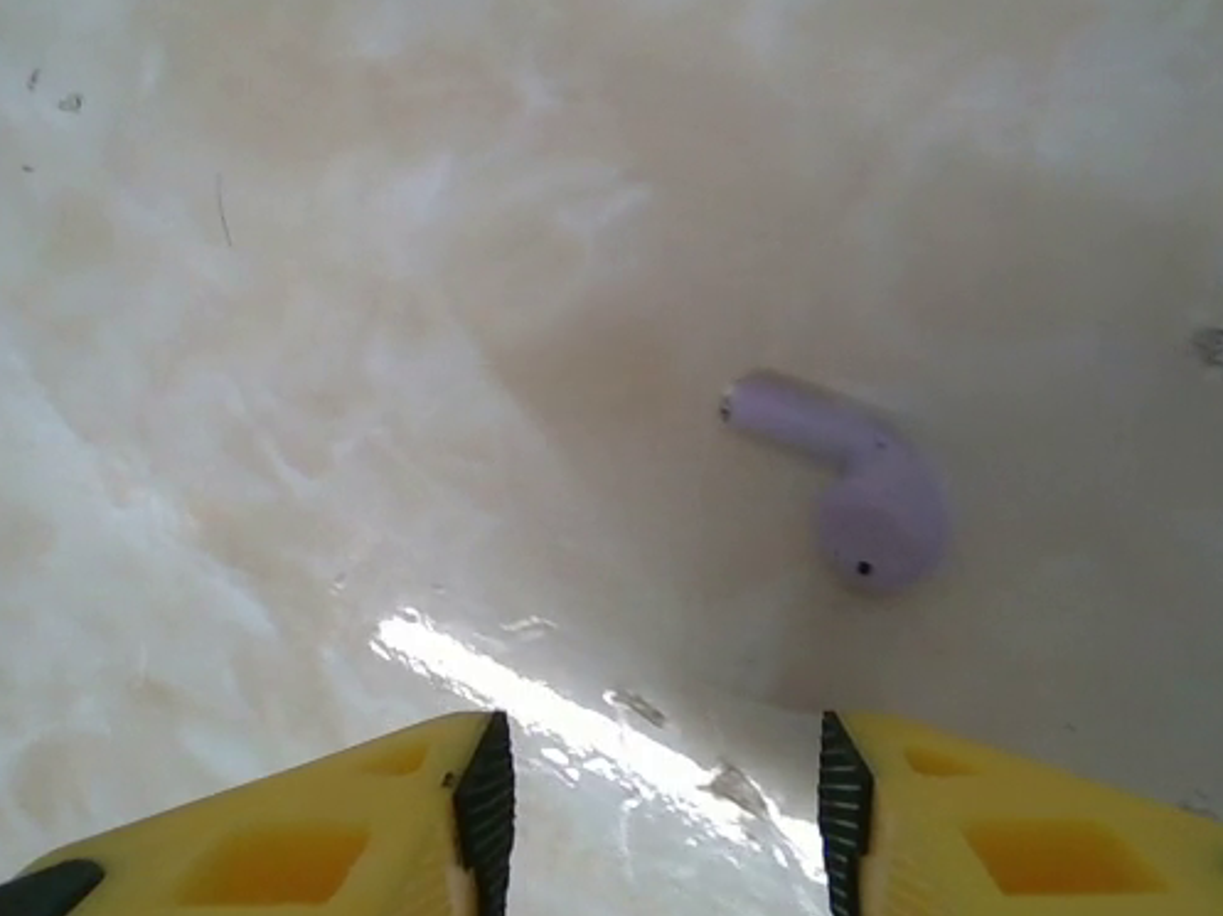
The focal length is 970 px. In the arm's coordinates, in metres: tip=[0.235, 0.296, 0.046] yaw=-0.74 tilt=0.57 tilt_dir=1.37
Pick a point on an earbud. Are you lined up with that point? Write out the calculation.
Earbud: at (884, 520)
Where the gripper would land: (751, 671)
Gap right in the picture ≈ 0.017 m
Gap up in the picture ≈ 0.020 m
Picture right, in the arm's axes = (cos(yaw), sin(yaw)) = (cos(-0.74), sin(-0.74)) = (0.738, -0.674)
Picture up, in the arm's axes = (-sin(yaw), cos(yaw)) = (0.674, 0.738)
Move = gap right × picture right + gap up × picture up = 0.017 × (0.738, -0.674) + 0.020 × (0.674, 0.738) = (0.026, 0.003) m
New position = tip + move = (0.235, 0.296) + (0.026, 0.003) = (0.261, 0.299) m
Distance to move = √(0.026² + 0.003²) = 0.026 m
Lined up (within 0.02 m)? 0.026 ≥ 0.02, so no
